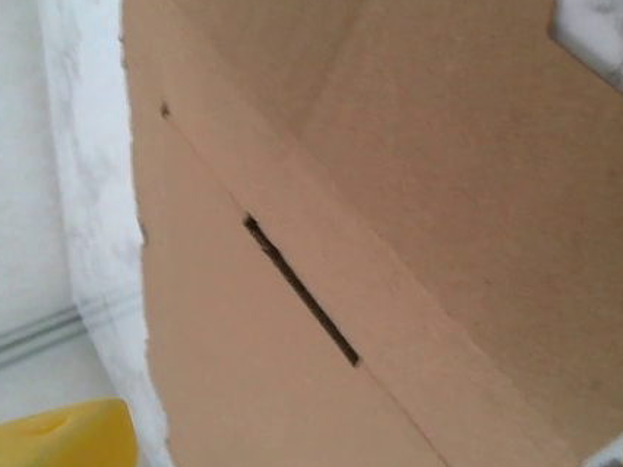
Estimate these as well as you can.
### what's the forward distance to the plain brown cardboard paper box at <531, 265> from the fingertips along the gripper's pointing direction
(Unit: cm)
Approx. 1.6 centimetres.

### For the gripper to line up with the plain brown cardboard paper box at <531, 265>, what vertical move in the gripper's own frame is needed? (Unit: cm)
It's 2.2 centimetres up.

### How far laterally do the gripper fingers have to travel to be aligned with the plain brown cardboard paper box at <531, 265>? (Unit: cm)
Approximately 2.6 centimetres to the right.

